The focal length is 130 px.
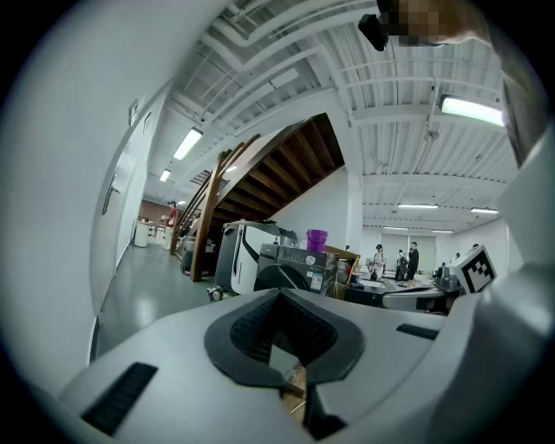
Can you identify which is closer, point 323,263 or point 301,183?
point 323,263

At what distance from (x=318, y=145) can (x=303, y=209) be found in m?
1.163

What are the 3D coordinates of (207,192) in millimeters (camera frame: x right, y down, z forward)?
(-1182, -539, 2099)

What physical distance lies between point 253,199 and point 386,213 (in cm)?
435.7

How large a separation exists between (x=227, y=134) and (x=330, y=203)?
2257 millimetres

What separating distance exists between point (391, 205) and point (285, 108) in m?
4.158

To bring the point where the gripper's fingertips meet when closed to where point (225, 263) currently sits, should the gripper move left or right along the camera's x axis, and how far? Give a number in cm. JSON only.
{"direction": "left", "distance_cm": 62.1}

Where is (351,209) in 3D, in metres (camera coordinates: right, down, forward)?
(1.722, -0.329, 2.726)

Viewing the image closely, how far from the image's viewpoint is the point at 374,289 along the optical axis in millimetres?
1000

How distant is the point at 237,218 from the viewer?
8.823ft

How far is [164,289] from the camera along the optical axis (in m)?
1.307

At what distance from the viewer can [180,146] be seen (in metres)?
1.872

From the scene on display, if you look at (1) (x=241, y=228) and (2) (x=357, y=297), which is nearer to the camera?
(2) (x=357, y=297)

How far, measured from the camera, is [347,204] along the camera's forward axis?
83.48 inches

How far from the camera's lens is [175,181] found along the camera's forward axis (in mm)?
4166

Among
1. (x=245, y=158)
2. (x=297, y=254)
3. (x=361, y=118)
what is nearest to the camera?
(x=297, y=254)

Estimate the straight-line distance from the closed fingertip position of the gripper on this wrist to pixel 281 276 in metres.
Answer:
0.873

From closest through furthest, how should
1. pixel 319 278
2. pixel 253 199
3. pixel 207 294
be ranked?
pixel 319 278, pixel 207 294, pixel 253 199

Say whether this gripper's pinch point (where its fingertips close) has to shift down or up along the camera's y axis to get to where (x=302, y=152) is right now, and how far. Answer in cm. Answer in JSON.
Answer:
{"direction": "up", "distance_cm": 112.3}

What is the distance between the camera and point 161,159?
278.8 cm

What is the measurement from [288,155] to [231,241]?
1.410 meters

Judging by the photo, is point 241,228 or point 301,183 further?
point 301,183

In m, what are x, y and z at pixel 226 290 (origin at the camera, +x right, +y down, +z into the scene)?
(-0.578, 0.783, 1.401)

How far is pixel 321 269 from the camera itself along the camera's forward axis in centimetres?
81.8

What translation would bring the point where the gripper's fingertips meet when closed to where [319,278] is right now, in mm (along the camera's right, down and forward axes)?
(282, 312, 698)

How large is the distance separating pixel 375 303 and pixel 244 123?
9.040 feet

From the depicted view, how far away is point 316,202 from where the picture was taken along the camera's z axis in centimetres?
236.5
